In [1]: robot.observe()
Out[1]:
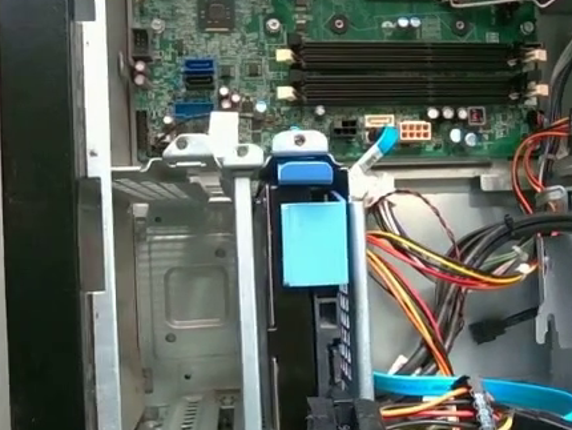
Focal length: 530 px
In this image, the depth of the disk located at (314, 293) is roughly 6.6 inches.
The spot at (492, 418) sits 6.5 inches from the camera.
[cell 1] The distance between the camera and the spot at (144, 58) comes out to 11.6 inches.
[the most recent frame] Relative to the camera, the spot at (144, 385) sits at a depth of 11.9 inches.
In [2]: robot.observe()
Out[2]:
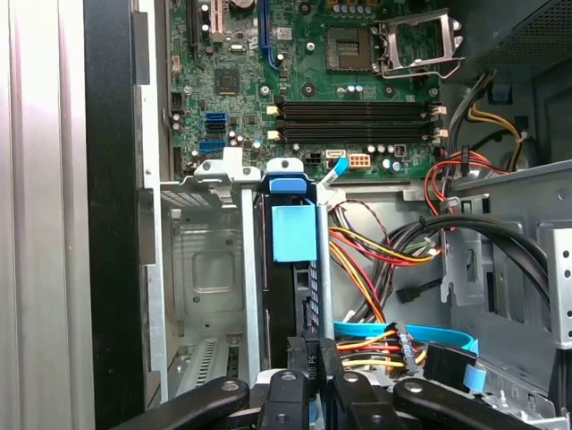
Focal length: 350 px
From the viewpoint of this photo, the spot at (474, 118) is 11.7 inches away.
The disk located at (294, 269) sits 6.7 inches from the camera.
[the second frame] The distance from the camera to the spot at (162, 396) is 5.8 inches.
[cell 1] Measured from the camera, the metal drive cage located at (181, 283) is 12.3 inches away.
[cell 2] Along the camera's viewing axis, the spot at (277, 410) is 3.7 inches out.
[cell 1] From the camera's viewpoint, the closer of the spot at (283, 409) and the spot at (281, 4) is the spot at (283, 409).
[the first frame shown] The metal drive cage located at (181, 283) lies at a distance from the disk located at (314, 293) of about 6.4 inches.
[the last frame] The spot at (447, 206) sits 11.7 inches from the camera.
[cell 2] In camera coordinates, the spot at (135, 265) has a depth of 5.6 inches.
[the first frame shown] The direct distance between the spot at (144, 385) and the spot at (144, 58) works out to 7.2 inches.
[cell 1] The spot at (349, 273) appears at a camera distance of 6.8 inches.
